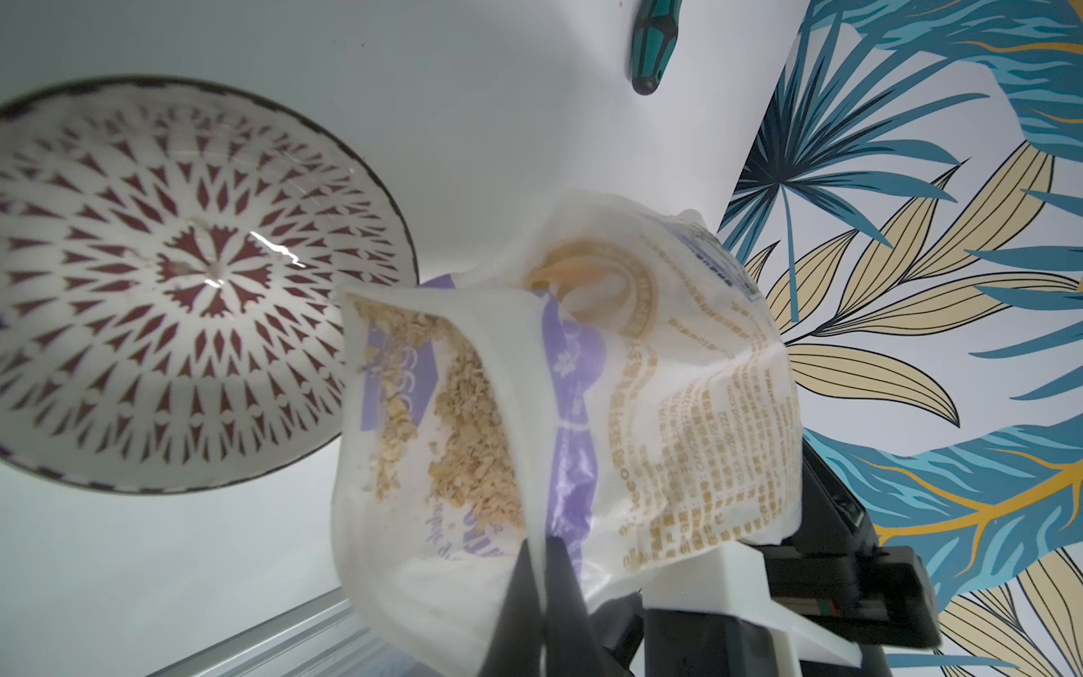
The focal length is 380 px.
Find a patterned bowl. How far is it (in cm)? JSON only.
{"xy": [189, 210], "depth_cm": 12.8}
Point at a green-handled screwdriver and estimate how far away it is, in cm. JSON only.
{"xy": [656, 24], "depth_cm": 26.3}
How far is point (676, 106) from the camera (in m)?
0.36
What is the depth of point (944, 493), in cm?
45.4
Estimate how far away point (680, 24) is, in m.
0.32
